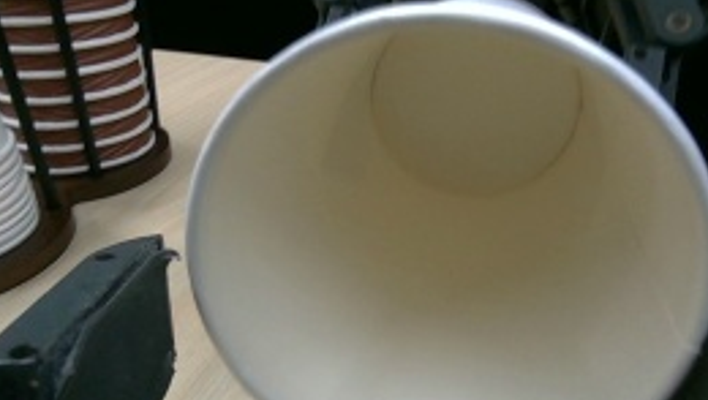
From the viewpoint of this photo, the surface at (646,341) is 0.075m away.
From the viewpoint of this photo, the surface at (665,1) is 0.126m away.
The camera is separated from the surface at (178,137) by 0.418m.
